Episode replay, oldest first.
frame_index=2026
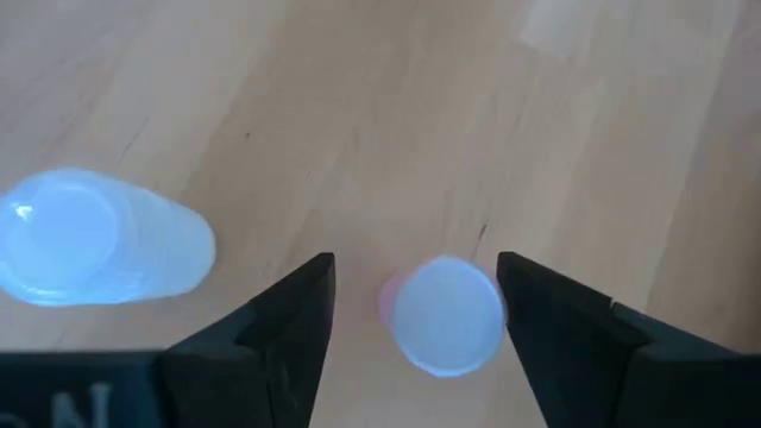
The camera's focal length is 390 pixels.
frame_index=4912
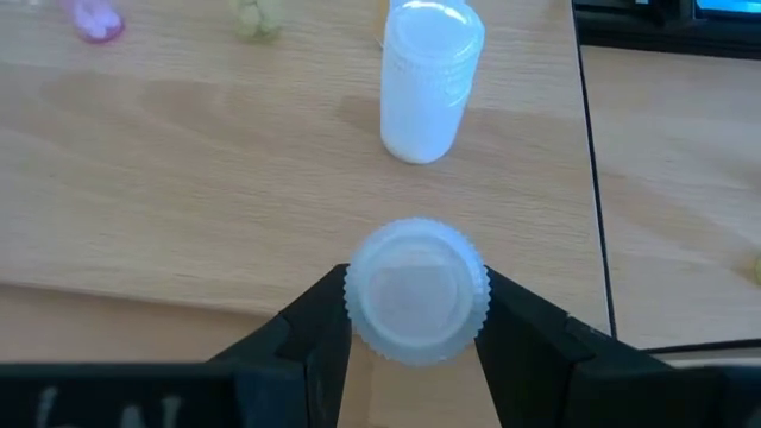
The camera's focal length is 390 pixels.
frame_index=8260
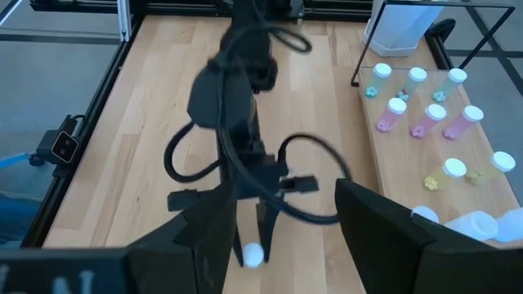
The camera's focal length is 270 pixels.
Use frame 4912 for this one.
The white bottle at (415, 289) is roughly 33 mm across.
